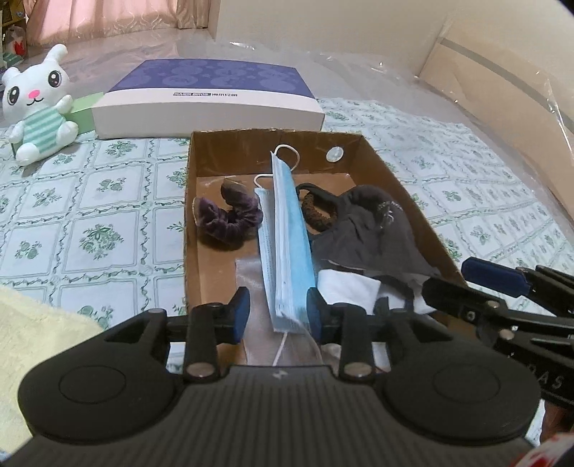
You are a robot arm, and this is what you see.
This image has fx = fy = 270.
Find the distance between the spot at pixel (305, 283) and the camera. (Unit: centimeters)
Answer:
It's 19.3 cm away.
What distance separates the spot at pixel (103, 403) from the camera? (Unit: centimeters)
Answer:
It's roughly 4.0 cm from the lens.
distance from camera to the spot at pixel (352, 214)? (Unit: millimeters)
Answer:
It's about 263 mm away.
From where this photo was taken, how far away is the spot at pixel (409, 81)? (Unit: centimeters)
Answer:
109.3 cm, roughly.
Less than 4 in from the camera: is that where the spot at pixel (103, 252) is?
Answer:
no
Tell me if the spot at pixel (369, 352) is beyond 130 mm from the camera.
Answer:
no
